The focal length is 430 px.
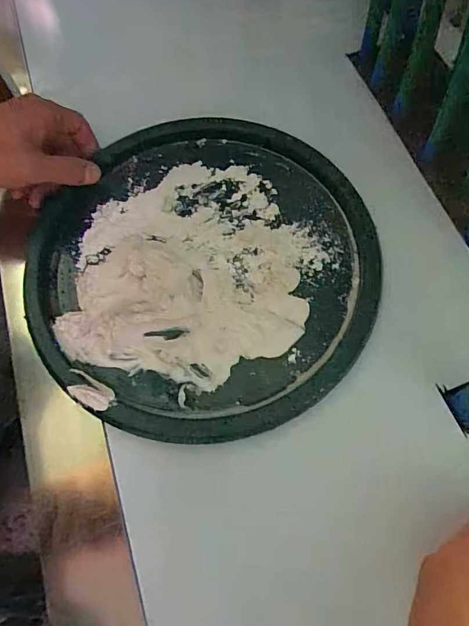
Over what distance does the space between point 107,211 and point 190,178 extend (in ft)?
0.282

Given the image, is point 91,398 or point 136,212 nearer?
point 91,398

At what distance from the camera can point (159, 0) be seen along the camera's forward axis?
3.306 ft

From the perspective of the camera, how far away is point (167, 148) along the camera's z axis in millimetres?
425

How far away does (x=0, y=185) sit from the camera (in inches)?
14.18

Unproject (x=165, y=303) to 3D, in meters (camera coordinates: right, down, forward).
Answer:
(-0.057, -0.008, 0.362)

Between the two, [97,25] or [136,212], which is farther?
[97,25]

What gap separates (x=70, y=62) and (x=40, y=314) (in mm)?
1334

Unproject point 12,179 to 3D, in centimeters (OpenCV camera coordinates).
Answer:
(-18.6, -11.2, 35.7)

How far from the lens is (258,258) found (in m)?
0.381

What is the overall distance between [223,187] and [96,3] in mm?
1208

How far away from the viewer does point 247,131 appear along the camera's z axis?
0.418 metres

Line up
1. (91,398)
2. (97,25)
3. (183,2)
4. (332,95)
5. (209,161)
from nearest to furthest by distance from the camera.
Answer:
(91,398), (209,161), (332,95), (183,2), (97,25)

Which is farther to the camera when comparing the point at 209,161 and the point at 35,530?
the point at 35,530

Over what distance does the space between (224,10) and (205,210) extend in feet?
2.702

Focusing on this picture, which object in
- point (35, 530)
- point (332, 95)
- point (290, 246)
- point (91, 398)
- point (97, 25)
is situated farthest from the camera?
point (97, 25)

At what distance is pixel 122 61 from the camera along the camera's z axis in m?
1.340

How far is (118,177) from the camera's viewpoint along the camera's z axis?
16.16 inches

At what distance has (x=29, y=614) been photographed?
464mm

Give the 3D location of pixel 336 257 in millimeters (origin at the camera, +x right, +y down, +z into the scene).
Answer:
(91, -50, 378)

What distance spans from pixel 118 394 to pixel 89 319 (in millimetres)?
70

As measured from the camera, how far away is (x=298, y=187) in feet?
1.324

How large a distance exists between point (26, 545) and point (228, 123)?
20.97 inches
